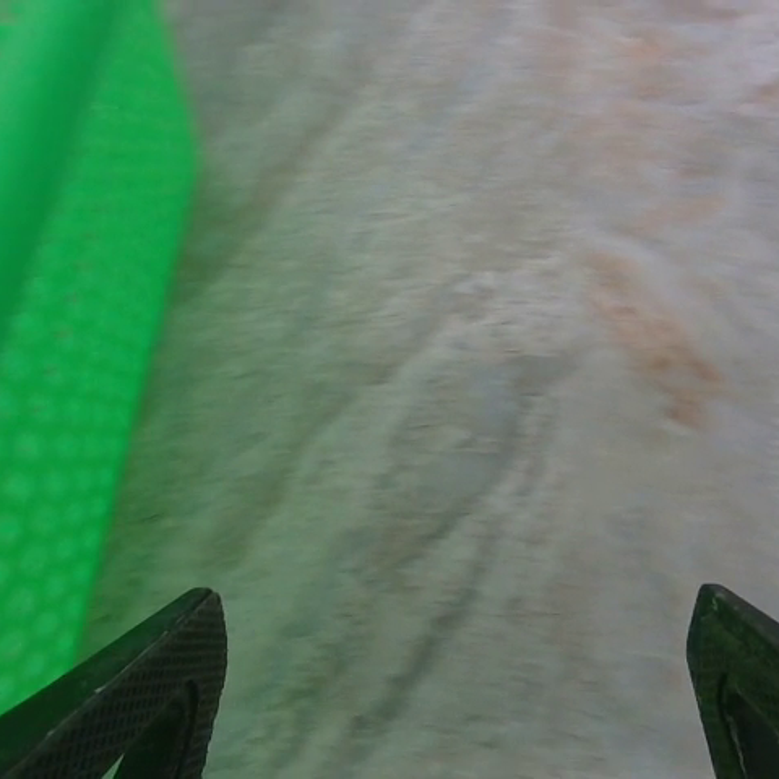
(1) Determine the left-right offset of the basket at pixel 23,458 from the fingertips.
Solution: Maybe 8 cm left.
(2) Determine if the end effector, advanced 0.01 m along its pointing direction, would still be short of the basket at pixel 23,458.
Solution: yes
